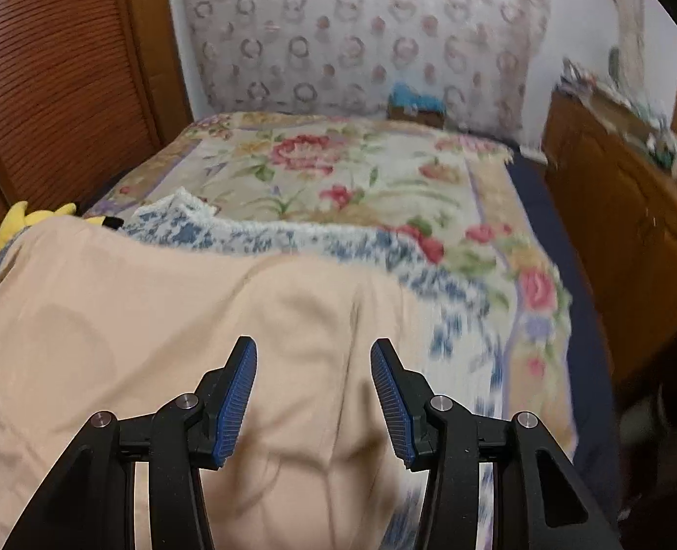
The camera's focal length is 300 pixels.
### What's the depth of the point at <491, 74> in this frame? A rough figure will do. Tell me briefly.
The point at <491, 74> is at a depth of 131 cm.

### depth of the point at <302, 365>
A rough figure will do. Tell me briefly.
The distance from the camera to the point at <302, 365> is 17 cm.

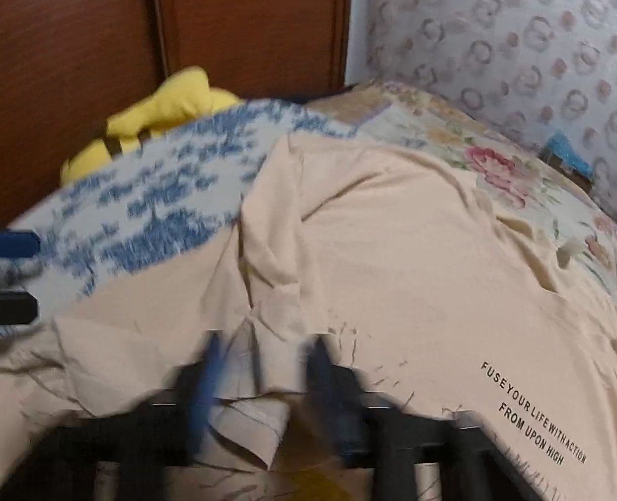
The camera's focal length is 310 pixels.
### What's the depth of the point at <472, 106> in this frame? A rough figure will do. Tell me briefly.
The point at <472, 106> is at a depth of 159 cm.

### depth of the point at <318, 394>
A rough figure will do. Tell me briefly.
The distance from the camera to the point at <318, 394> is 9 cm.

